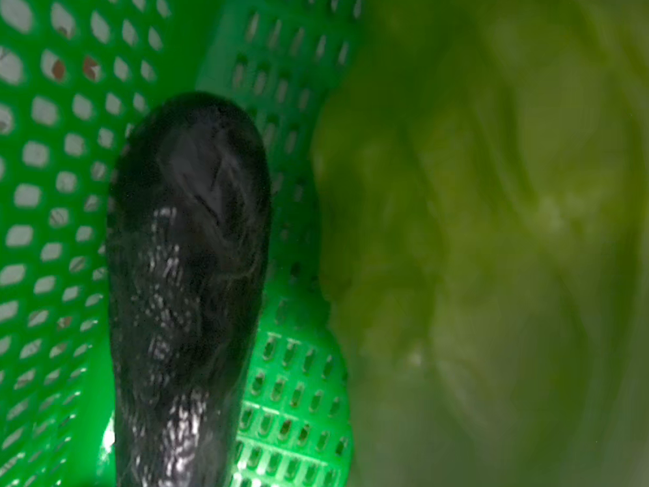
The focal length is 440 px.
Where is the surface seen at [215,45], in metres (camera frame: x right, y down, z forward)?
(-0.034, -0.056, 0.136)

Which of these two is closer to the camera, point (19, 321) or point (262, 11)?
point (19, 321)

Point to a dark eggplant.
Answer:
(188, 339)

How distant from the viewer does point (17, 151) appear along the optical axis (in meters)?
0.074

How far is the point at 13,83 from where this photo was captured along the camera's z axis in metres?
0.070

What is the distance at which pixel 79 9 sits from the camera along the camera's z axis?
0.083m

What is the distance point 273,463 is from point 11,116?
13.2cm

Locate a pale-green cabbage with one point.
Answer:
[562,239]

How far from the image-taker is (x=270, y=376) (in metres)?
0.150

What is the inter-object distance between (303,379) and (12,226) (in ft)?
0.343

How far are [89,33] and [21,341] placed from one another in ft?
0.220

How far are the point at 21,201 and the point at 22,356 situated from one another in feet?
0.122

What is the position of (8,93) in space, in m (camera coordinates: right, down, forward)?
(-0.056, -0.026, 0.069)

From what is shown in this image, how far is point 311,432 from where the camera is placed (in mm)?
155

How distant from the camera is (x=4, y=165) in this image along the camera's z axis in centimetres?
7.2

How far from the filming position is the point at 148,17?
0.359 ft

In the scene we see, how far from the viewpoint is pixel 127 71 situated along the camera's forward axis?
10.6cm
